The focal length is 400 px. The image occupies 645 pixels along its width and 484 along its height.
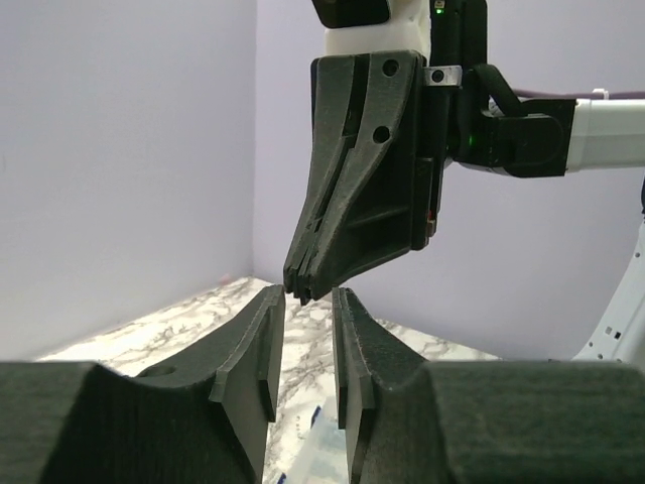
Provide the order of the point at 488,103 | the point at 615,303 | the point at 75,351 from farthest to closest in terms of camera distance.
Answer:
the point at 75,351 → the point at 615,303 → the point at 488,103

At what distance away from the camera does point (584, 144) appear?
0.297 meters

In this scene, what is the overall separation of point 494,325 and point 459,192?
0.906 ft

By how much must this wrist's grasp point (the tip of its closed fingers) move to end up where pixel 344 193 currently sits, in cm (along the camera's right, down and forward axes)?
(1.5, -4.3, 2.9)

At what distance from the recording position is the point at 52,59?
589mm

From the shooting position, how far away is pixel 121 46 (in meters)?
0.669

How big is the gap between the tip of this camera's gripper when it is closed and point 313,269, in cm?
1.6

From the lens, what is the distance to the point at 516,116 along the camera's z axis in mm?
272

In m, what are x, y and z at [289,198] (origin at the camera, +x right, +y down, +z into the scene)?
(-0.090, -0.122, 0.990)

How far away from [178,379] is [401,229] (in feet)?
0.529

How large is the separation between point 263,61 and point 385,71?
85.2 centimetres

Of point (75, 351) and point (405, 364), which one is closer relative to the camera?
point (405, 364)

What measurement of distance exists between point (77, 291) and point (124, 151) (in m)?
0.266

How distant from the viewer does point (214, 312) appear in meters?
0.862

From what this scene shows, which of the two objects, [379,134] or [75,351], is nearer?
[379,134]

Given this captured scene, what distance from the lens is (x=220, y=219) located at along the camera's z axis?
0.962 m

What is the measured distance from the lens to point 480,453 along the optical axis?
2.9 centimetres

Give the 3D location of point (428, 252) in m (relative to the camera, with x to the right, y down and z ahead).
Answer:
(0.216, 0.012, 0.831)

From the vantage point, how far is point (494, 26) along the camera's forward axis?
685 millimetres

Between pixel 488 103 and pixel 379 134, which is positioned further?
pixel 488 103

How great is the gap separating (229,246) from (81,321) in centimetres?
38.0

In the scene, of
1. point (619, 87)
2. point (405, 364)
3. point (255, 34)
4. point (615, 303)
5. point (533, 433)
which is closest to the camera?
point (533, 433)

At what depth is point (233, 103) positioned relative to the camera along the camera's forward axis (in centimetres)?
91.4

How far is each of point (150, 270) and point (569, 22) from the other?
0.887 meters

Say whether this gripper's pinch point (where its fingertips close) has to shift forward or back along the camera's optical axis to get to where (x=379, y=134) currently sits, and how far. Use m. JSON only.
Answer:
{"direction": "forward", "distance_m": 0.040}

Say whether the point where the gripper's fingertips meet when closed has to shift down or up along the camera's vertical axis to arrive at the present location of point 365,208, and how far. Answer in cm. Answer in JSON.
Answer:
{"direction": "up", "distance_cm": 3.8}

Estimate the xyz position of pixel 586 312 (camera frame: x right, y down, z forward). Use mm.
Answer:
(469, 117, 704)
